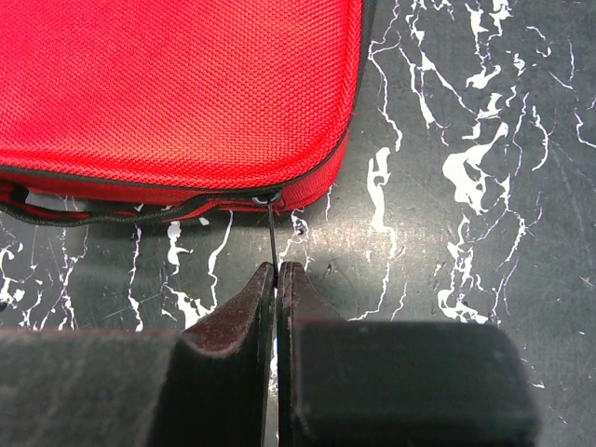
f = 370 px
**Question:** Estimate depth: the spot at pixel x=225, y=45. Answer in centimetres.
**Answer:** 13.2

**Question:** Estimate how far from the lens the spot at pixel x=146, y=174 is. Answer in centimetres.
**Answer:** 12.9

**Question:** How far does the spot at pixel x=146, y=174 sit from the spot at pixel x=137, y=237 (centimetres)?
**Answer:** 11.7

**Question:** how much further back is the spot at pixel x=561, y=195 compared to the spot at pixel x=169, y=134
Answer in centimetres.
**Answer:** 8.7

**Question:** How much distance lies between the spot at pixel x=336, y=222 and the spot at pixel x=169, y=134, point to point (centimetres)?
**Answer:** 12.1

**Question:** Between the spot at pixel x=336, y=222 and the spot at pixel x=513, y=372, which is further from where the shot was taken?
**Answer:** spot at pixel x=336, y=222

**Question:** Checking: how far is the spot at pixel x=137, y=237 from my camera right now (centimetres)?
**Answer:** 23.2

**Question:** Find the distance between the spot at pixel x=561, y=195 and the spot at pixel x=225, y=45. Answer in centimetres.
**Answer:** 20.8

